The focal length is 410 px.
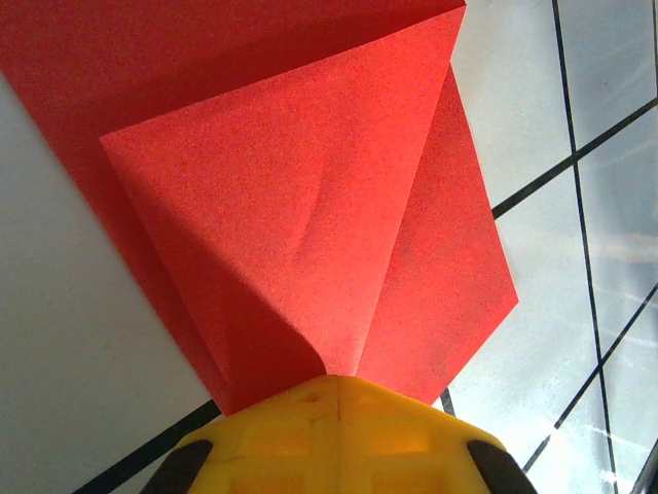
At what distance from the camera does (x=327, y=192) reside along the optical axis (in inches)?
3.35

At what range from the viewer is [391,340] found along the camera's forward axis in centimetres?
10.5

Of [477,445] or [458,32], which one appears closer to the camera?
[477,445]

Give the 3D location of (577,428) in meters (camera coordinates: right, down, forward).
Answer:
(0.112, 0.080, 0.180)

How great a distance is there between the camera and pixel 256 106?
7.4 cm

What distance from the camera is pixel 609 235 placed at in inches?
7.29

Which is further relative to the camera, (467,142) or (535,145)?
(535,145)

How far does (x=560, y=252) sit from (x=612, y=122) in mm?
70

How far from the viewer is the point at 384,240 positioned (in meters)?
0.097

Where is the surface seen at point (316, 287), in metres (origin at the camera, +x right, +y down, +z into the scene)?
(-0.002, 0.008, 0.086)

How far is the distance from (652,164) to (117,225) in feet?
0.838

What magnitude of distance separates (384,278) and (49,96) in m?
0.074

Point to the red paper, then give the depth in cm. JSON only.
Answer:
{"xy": [308, 185], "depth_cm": 8.2}

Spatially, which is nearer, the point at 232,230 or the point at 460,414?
the point at 232,230

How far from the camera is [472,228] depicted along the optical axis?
0.123 meters

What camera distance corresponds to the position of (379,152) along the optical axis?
94 millimetres

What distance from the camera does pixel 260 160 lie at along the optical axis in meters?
0.075

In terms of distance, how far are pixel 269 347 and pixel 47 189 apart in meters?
0.046
